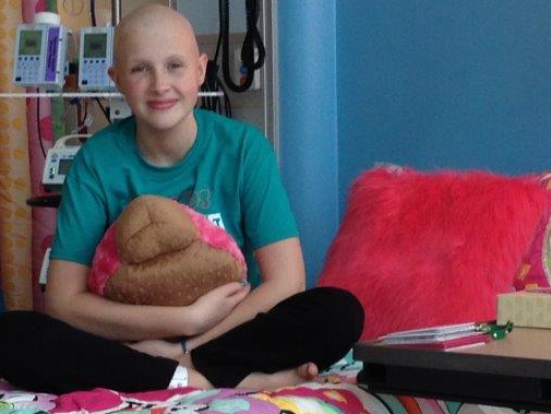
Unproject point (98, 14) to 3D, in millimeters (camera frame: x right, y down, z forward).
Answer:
(-518, -563, 4241)

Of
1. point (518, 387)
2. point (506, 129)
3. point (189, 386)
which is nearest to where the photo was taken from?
point (518, 387)

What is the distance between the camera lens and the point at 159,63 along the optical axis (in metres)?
2.76

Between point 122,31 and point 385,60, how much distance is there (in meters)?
0.96

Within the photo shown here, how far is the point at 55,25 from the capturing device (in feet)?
11.9

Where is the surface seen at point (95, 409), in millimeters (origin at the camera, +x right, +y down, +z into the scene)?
(-285, 319, 2302)

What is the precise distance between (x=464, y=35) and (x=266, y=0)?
60 cm

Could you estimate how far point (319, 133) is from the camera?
3.69 metres

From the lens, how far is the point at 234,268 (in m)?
2.64

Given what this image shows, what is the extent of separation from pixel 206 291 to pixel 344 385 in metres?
0.40

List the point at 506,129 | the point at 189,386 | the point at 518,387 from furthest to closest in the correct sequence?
the point at 506,129
the point at 189,386
the point at 518,387

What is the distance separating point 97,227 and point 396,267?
589 mm

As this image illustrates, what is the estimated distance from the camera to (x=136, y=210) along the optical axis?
2.60 metres

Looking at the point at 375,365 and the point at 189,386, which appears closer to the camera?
the point at 375,365

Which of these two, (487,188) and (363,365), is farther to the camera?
(487,188)

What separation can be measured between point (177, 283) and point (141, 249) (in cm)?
9

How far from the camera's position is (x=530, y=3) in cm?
332

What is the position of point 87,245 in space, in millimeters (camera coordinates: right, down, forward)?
(-361, 73, 2792)

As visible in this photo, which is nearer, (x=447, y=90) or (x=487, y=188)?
(x=487, y=188)

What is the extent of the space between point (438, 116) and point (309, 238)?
0.47 meters

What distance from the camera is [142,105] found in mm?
2761

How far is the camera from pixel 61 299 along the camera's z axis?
2.71 meters

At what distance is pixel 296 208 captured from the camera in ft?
12.1
